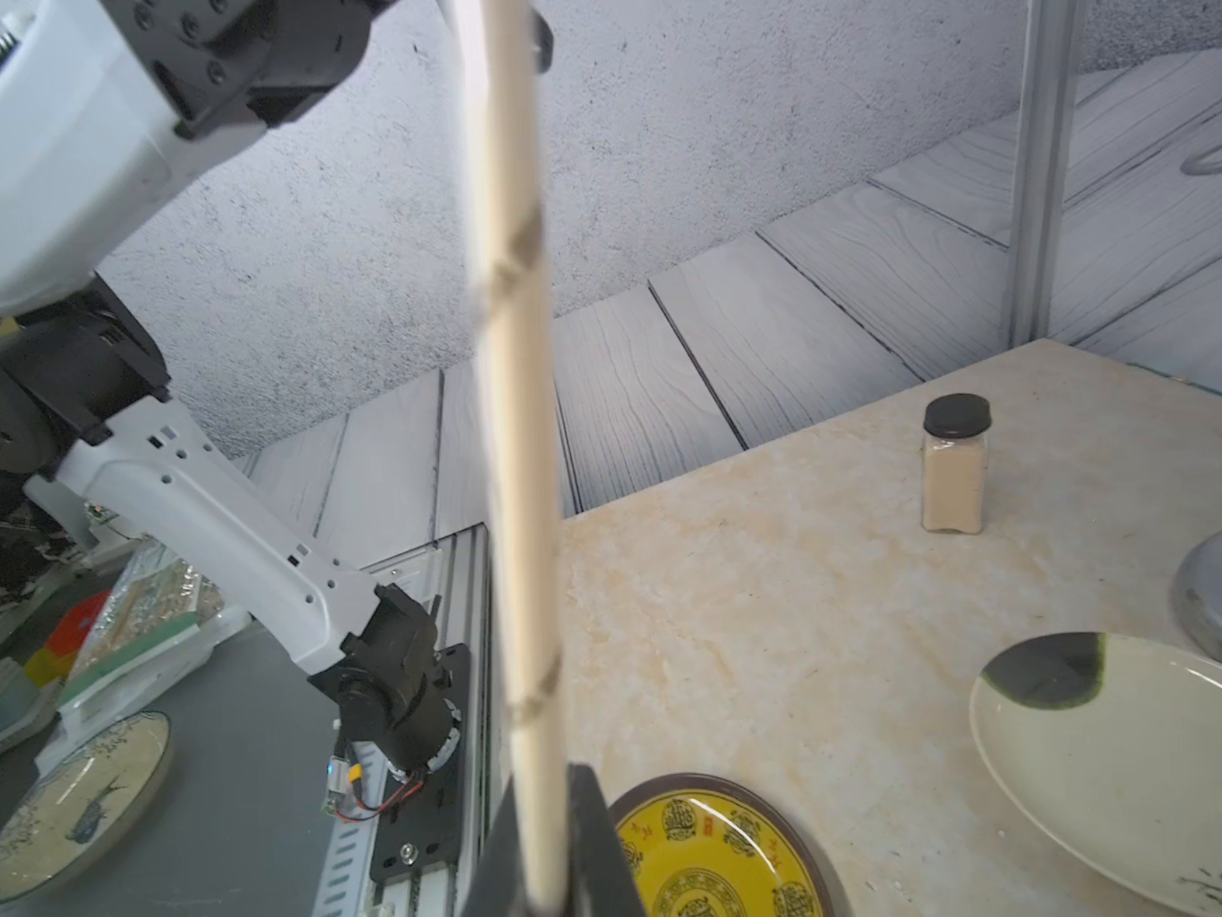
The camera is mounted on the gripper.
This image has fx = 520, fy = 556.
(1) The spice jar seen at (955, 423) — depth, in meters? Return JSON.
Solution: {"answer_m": 0.399}
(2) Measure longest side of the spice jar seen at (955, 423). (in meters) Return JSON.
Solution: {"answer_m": 0.108}
